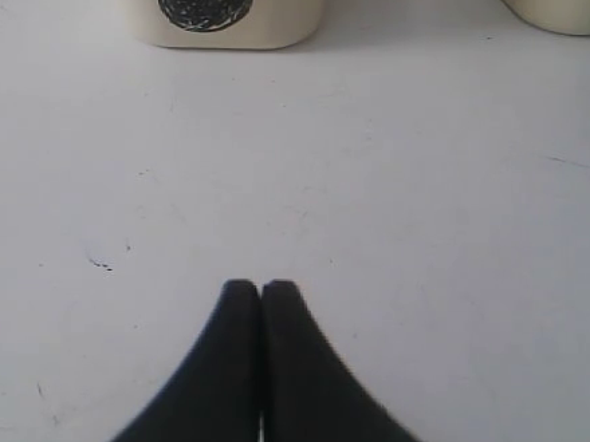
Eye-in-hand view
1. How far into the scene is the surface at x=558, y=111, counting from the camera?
approximately 43.9 centimetres
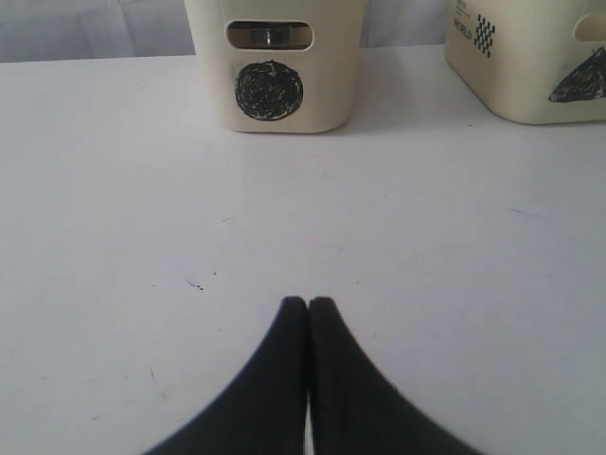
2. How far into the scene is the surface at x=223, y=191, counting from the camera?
approximately 41.8 centimetres
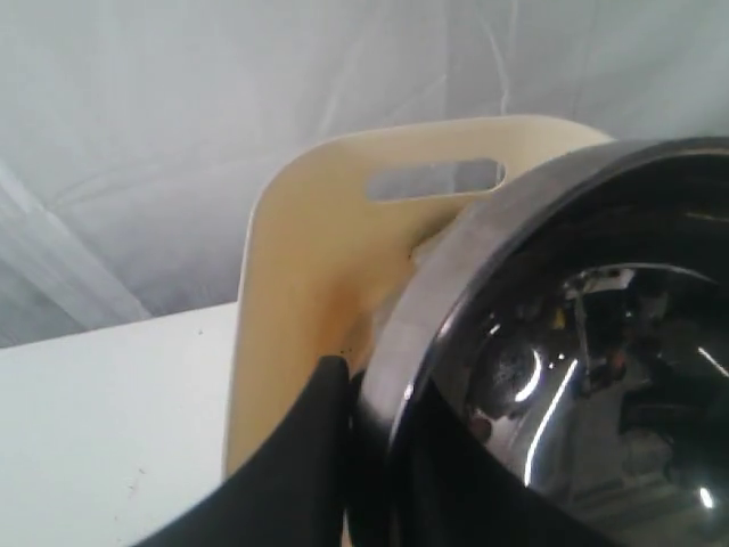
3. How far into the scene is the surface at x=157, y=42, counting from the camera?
approximately 31.0 centimetres
